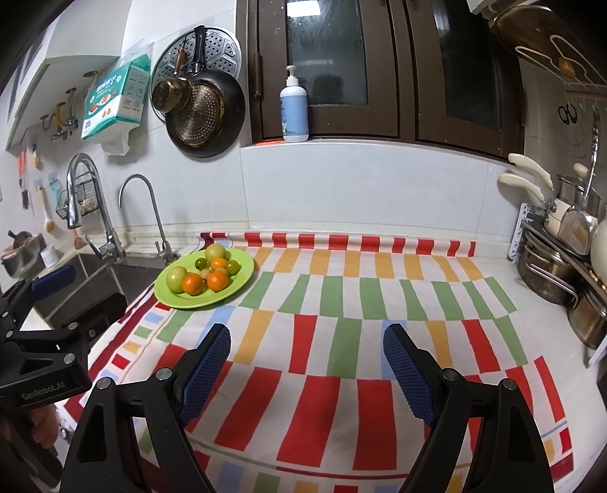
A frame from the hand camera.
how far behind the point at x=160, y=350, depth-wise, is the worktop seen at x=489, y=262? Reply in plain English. Seen from the camera, the worktop seen at x=489, y=262 lies further off than the point at x=160, y=350 by about 17.7cm.
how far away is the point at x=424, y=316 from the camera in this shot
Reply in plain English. The camera is separated from the point at x=424, y=316 by 33.9cm.
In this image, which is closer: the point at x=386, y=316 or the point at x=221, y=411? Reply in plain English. Depth-wise, of the point at x=386, y=316 and the point at x=221, y=411, the nearer is the point at x=221, y=411.
